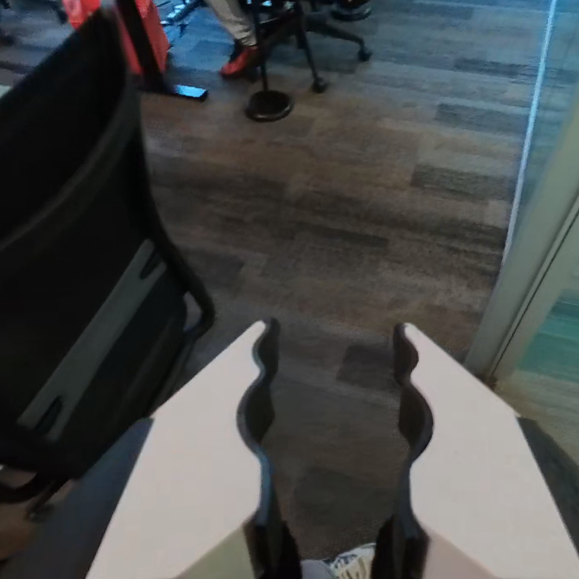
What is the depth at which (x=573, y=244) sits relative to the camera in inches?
34.44

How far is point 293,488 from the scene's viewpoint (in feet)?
3.890

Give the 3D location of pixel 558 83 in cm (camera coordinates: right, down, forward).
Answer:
(139.3, -102.7, 231.5)

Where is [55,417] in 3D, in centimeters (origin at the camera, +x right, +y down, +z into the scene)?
(-38.4, 22.1, 74.6)

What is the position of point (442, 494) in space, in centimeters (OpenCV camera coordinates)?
(2.7, 3.6, 6.8)

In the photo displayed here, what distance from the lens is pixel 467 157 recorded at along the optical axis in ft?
6.727

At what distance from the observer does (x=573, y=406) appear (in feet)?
3.997

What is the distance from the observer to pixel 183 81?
9.056 ft

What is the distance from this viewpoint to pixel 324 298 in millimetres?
1631

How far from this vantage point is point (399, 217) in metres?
1.857

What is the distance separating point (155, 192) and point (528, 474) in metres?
2.224

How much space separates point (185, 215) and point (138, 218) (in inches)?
47.00

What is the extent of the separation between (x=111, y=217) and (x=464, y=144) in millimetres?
1826

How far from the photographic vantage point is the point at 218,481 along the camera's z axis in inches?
2.97

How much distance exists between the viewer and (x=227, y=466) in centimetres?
7.9
